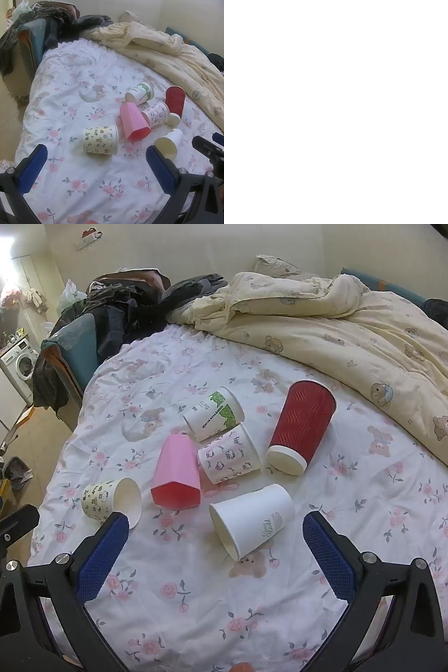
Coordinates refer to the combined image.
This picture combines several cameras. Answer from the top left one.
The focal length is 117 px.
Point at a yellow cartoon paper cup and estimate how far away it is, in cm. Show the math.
Location: (100, 141)
Edge pixels: (83, 138), (118, 140)
Span in the image = √((118 − 83)² + (140 − 138)²) = 35 px
Real span ≈ 6.8 cm
Depth = focal length × real span / span in the image = 117 × 6.8 / 35 = 22.7 cm
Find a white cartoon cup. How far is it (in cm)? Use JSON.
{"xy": [157, 114], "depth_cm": 28.9}
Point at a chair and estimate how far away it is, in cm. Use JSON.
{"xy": [35, 40], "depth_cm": 38.4}
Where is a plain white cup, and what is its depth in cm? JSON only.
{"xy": [168, 144], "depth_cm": 23.3}
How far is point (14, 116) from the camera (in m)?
0.846
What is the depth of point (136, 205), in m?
0.178
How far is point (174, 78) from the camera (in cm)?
44.8
